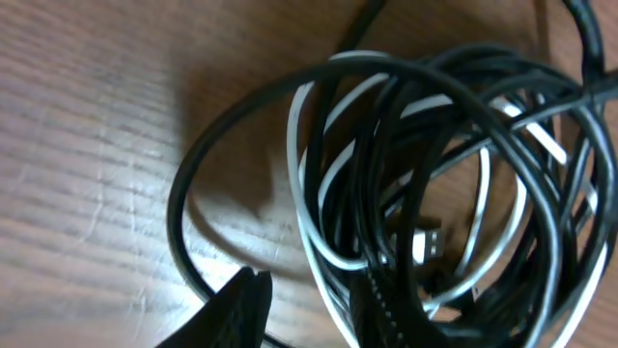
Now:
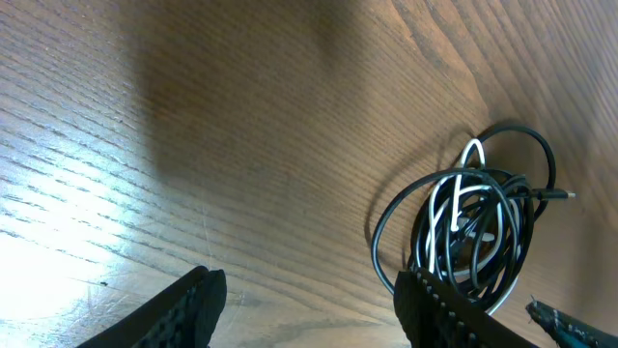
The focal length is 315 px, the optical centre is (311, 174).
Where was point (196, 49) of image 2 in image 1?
out of view
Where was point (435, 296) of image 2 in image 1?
on the gripper
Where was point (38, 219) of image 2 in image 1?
out of view
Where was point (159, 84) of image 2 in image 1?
out of view
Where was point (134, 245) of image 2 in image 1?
out of view
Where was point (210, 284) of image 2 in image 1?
on the gripper
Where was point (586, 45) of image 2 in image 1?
out of view
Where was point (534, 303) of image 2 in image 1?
moved
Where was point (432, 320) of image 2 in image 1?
on the gripper
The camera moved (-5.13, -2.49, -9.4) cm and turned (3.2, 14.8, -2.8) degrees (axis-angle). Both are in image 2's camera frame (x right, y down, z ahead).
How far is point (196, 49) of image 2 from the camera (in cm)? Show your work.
In image 1: out of view, so can't triangulate
Estimated depth ≈ 14.2 cm
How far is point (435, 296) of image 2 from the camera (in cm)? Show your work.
In image 1: it moves with the camera, so can't triangulate
Estimated depth ≈ 7.7 cm
